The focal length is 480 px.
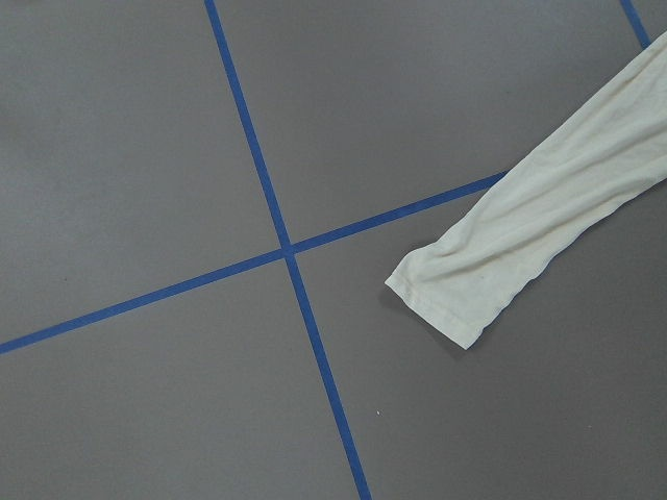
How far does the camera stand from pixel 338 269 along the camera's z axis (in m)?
0.472

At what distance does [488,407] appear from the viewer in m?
0.441

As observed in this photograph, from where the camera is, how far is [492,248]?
1.482 feet

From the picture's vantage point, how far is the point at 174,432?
1.521ft

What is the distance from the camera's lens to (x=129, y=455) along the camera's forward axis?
0.464 metres

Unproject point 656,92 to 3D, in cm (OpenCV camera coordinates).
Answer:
(31.0, -15.5, 46.4)

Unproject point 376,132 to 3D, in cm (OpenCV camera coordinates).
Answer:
(4.3, -12.1, 48.7)

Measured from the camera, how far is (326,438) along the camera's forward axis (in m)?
0.450

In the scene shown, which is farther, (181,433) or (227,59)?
(227,59)

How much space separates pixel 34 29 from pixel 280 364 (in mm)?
463

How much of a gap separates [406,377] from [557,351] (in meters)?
0.139

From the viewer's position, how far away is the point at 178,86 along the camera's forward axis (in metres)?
0.514

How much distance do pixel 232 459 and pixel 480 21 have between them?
0.497m

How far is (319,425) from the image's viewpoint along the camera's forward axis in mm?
452

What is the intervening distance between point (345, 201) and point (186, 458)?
290mm

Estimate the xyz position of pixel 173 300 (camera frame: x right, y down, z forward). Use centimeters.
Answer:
(-16.0, 4.7, 48.2)

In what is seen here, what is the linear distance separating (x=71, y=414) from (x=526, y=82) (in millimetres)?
556

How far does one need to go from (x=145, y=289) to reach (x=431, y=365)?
291 millimetres

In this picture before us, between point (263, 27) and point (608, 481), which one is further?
point (263, 27)

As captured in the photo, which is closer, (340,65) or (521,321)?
(521,321)

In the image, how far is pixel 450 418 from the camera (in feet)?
1.453
